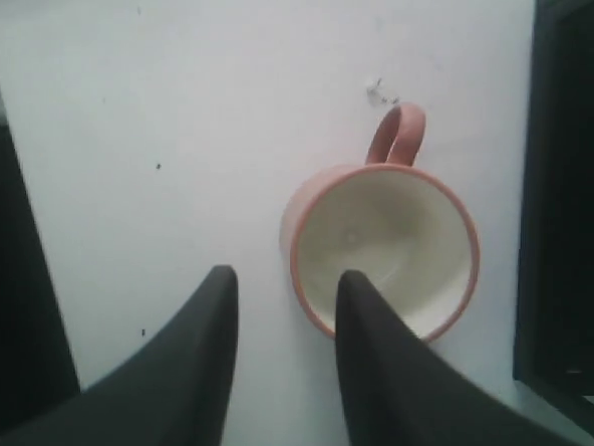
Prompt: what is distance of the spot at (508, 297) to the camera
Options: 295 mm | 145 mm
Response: 295 mm

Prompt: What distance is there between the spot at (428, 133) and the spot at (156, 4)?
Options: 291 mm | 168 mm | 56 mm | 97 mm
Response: 168 mm

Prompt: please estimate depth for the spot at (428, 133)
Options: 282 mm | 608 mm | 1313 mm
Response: 282 mm

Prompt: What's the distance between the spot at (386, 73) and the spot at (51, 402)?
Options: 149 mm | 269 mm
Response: 269 mm

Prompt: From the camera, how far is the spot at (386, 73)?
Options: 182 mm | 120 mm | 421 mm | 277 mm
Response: 277 mm

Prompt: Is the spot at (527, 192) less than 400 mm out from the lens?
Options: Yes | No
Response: Yes

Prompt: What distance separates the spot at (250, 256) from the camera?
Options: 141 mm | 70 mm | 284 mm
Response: 284 mm

